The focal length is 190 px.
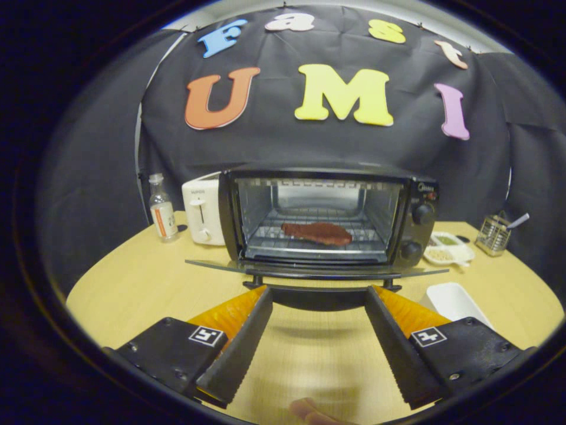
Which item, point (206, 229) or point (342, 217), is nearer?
point (206, 229)

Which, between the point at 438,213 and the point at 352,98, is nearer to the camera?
the point at 352,98

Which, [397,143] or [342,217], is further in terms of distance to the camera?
[397,143]

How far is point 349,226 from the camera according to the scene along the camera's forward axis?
395 mm

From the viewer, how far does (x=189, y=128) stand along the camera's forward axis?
610 mm

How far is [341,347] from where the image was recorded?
0.526 ft

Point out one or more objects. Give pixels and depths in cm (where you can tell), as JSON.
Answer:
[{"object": "white toaster", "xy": [203, 212], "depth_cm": 38.4}, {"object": "white divided dish", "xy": [449, 248], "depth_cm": 30.5}, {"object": "wooden table", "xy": [134, 283]}, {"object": "white tray", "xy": [455, 301], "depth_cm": 15.3}, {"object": "small bottle", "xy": [163, 207], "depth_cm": 41.5}, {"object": "utensil", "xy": [519, 221]}]

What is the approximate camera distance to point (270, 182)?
269 millimetres

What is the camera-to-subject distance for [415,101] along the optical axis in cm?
45.6

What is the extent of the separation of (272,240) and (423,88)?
83.6cm

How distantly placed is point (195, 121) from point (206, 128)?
72 millimetres

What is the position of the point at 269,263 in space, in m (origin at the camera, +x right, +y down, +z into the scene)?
(-0.025, 0.098, 0.311)

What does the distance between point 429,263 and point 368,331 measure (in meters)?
0.231

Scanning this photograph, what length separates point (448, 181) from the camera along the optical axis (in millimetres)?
523

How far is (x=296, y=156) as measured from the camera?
59.5 cm

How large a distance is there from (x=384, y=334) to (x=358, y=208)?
425 mm

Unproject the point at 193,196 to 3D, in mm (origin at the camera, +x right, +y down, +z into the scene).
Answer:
(-194, -39, 375)

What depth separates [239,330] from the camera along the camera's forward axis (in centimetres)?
8.1
